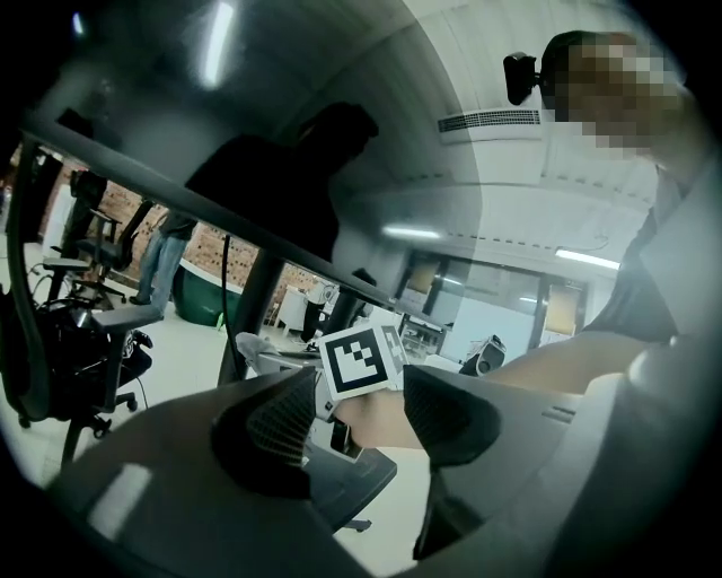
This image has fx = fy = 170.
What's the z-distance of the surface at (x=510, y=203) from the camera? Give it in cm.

about 182.6 cm

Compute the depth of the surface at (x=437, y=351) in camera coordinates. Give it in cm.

about 322.8 cm

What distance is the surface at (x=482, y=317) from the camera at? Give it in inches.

about 117.6 in

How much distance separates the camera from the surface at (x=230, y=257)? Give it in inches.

about 87.3 in

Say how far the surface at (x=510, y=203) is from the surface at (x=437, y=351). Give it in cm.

about 294.2 cm

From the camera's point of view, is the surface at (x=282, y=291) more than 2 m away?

yes

